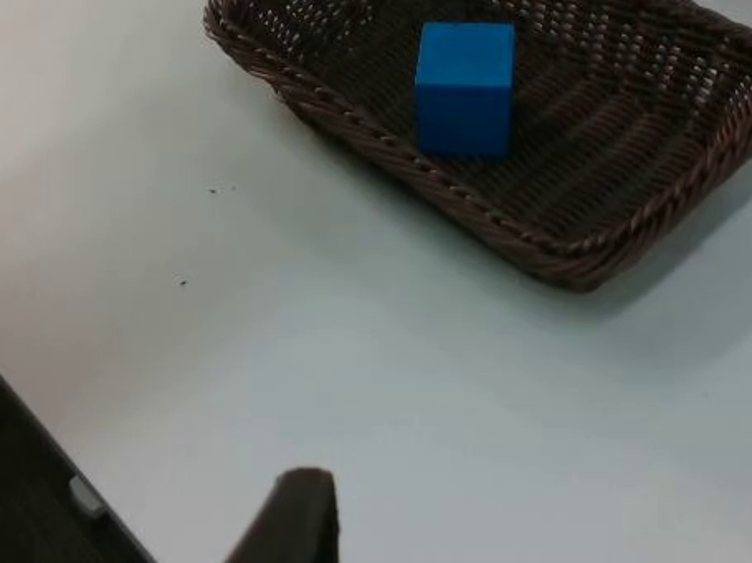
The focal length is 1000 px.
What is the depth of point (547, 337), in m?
0.481
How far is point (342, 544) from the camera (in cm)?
41.6
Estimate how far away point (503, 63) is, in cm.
51.8
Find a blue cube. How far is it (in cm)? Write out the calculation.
Pixel: (465, 88)
Edges: (460, 155), (466, 21)
Span in the image = √((466 − 460)² + (155 − 21)²) = 134 px
True span ≈ 7.1 cm
Distance = focal length × true span / span in the image = 1000 × 7.1 / 134 = 53.0 cm
